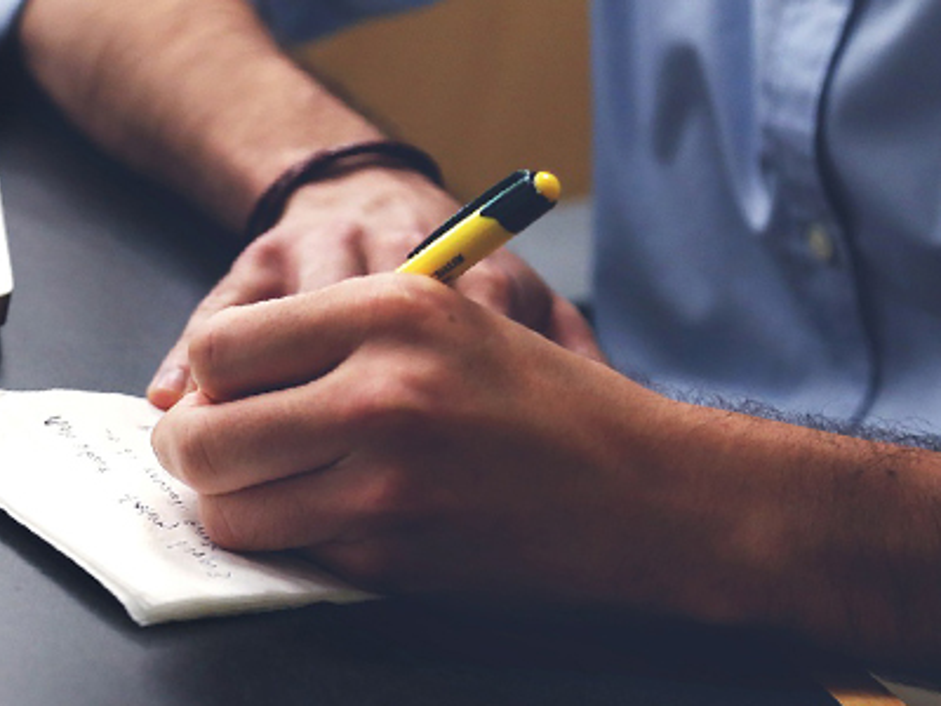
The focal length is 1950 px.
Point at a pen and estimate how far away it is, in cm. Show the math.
Pixel: (483, 224)
Edges: (412, 274), (556, 177)
Apparent span = √((556 - 412)² + (274 - 177)²) = 174 px
Physical span ≈ 4.2 cm
Distance from the camera = focal length · physical span / apparent span = 1950 · 4.2 / 174 = 47.1 cm
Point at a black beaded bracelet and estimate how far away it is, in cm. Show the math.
Pixel: (330, 168)
Edges: (250, 212), (419, 149)
Apparent span = √((419 - 250)² + (212 - 149)²) = 180 px
Physical span ≈ 6.5 cm
Distance from the camera = focal length · physical span / apparent span = 1950 · 6.5 / 180 = 70.4 cm
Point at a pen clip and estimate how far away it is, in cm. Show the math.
Pixel: (471, 208)
Edges: (408, 255), (525, 170)
Apparent span = √((525 - 408)² + (255 - 170)²) = 145 px
Physical span ≈ 3.6 cm
Distance from the camera = focal length · physical span / apparent span = 1950 · 3.6 / 145 = 48.4 cm
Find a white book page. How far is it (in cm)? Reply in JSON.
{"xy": [102, 500], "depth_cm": 47.0}
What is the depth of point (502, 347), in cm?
47.4
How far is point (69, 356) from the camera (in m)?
0.560
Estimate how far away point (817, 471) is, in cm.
50.1
